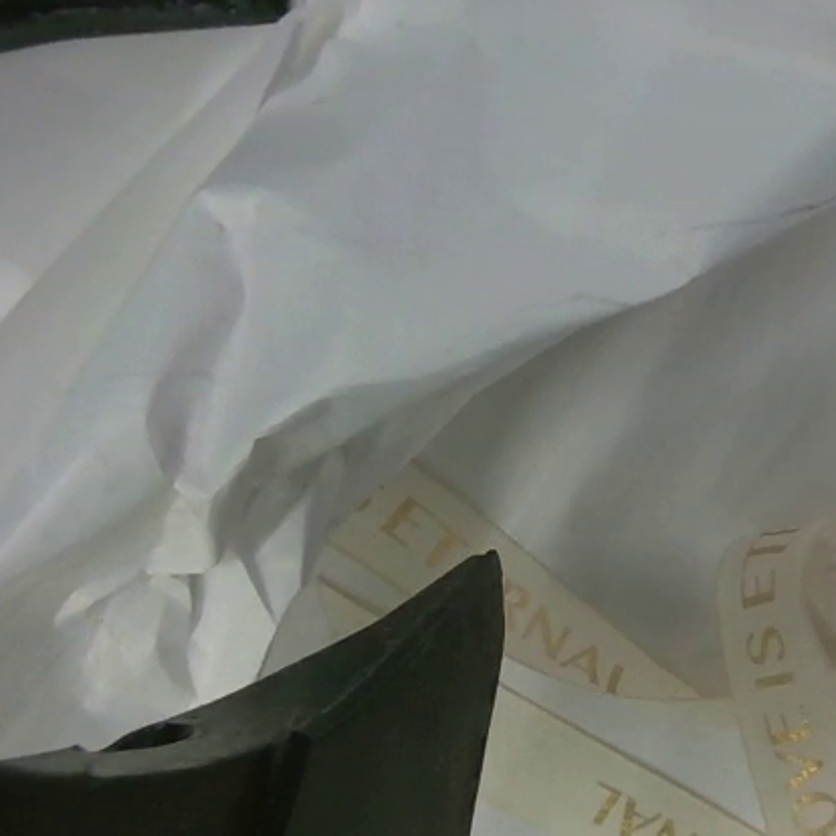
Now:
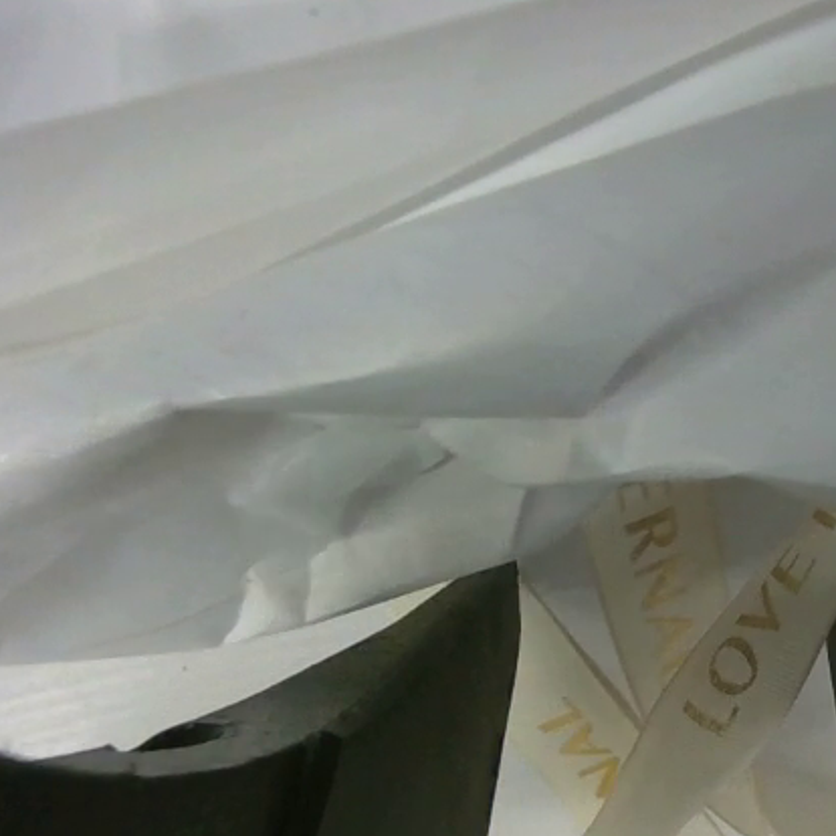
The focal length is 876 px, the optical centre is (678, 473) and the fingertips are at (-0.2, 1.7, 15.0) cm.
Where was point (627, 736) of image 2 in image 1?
[632, 772]
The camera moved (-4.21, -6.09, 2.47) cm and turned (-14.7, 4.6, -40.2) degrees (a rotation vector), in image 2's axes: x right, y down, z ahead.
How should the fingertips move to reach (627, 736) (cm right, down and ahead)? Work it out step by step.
Same point in image 1: (632, 772)
Lens distortion: small
With the camera's turn undone = (632, 772) rotated by (14.7, -4.6, 40.2) degrees = (467, 437)
Shift in y = 437 - 736 = -299 px
Pixels from centre = 437 - 473 = -36 px
Depth = (focal length * move down - pixels from centre * move ahead) / shift = (876 * (-6.09) - (-36) * 2.47) / (-299) = (-5334.84 - (-88.92)) / (-299) = -5245.92 / (-299) = 17.5 cm
Right of the camera = (x - centre x) * depth / focal length = (627 - 678) * 17.5 / 876 = -1.0 cm
Down from the camera = (y - centre y) * depth / focal length = (736 - 473) * 17.5 / 876 = 5.3 cm
From the fingertips = (right, down, depth) - fingertips = (-1.0, 5.3, 17.5) - (-0.2, 1.7, 15.0) = (-0.8, 3.6, 2.5) cm
Between the fingers? no
